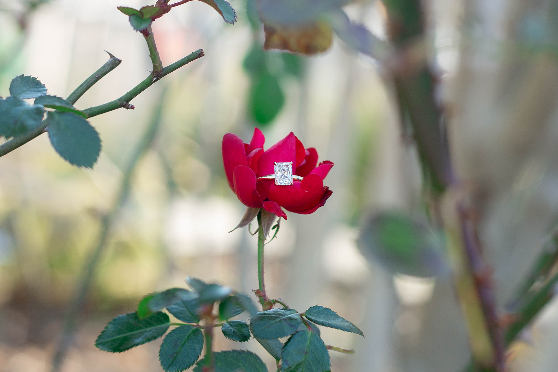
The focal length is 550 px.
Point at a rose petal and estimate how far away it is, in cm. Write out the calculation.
Position in the image: (298, 193)
Edges: (269, 198), (323, 188)
Span in pixels = sqrt((323 - 269)^2 + (198 - 188)^2) = 55 px
Actual span: about 2.3 cm
Depth = focal length * actual span / span in pixels = 550 * 2.3 / 55 = 23.0 cm
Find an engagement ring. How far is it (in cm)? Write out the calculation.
Position in the image: (281, 174)
Edges: (258, 177), (303, 177)
Span in pixels = 303 - 258 = 45 px
Actual span: about 1.9 cm
Depth = focal length * actual span / span in pixels = 550 * 1.9 / 45 = 23.2 cm
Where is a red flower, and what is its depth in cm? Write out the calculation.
Position in the image: (263, 165)
Edges: (223, 155), (331, 194)
Span in pixels = sqrt((331 - 223)^2 + (194 - 155)^2) = 115 px
Actual span: about 4.9 cm
Depth = focal length * actual span / span in pixels = 550 * 4.9 / 115 = 23.4 cm
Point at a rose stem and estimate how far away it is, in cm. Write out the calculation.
Position in the image: (261, 259)
Edges: (260, 210), (262, 305)
Span in pixels = sqrt((262 - 260)^2 + (305 - 210)^2) = 95 px
Actual span: about 4.0 cm
Depth = focal length * actual span / span in pixels = 550 * 4.0 / 95 = 23.2 cm
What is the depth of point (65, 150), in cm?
19.6
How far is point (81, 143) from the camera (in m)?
0.20
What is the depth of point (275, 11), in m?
0.23
